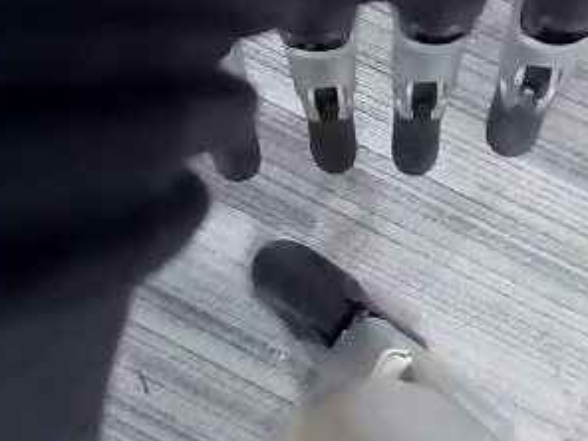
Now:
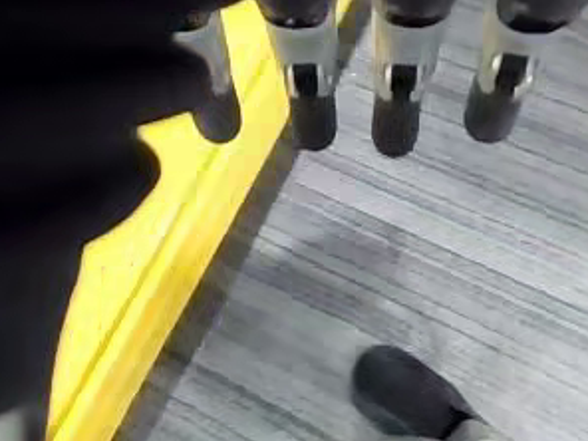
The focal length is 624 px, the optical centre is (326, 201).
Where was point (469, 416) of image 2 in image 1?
[365, 306]
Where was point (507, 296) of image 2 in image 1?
[414, 191]
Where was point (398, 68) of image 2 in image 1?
on the gripper
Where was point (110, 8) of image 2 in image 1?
on the gripper
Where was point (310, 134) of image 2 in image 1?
on the gripper
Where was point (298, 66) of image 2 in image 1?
on the gripper
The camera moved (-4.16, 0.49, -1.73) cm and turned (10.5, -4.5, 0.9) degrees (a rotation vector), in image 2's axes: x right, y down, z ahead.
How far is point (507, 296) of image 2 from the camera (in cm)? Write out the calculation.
In image 1: (414, 191)
Lens distortion: small
Without the rotation = (414, 191) rotated by (-10.5, 4.5, -0.9) degrees = (467, 305)
Shift in x = 467 - 507 = -40 px
Pixels from centre = 467 - 326 = 141 px
Depth = (focal length * move right - pixels from centre * move ahead) / shift = (624 * (-4.16) - 141 * (-1.73)) / (-40) = (-2595.84 - (-243.93)) / (-40) = -2351.91 / (-40) = 58.8 cm
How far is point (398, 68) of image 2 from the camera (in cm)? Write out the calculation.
In image 1: it moves with the camera, so can't triangulate
Estimated depth: about 15.9 cm
